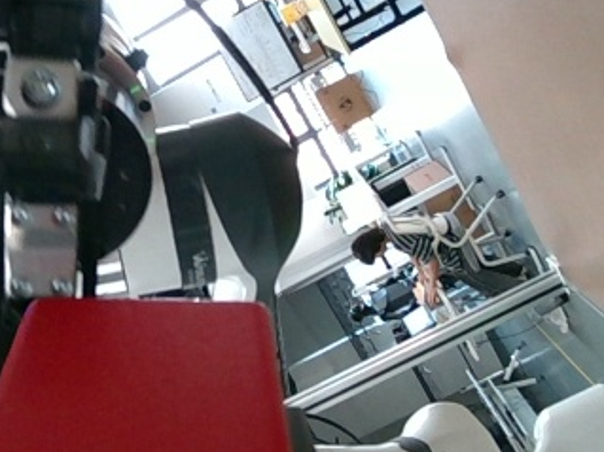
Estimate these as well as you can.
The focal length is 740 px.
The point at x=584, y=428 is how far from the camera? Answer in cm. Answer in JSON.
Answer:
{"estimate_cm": 85.4}
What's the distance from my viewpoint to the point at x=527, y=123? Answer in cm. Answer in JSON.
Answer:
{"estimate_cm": 116.5}
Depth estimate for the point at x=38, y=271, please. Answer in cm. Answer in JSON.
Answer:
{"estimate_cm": 18.6}
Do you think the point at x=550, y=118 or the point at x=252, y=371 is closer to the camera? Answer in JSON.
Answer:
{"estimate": "point at x=252, y=371"}
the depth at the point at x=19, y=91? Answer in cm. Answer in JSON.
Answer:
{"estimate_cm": 16.9}
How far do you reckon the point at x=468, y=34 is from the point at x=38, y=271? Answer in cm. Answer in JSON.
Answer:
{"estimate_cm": 111.4}
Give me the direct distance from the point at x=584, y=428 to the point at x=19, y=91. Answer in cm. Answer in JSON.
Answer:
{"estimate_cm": 81.8}
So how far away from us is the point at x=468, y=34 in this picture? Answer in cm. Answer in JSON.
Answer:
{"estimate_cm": 120.0}
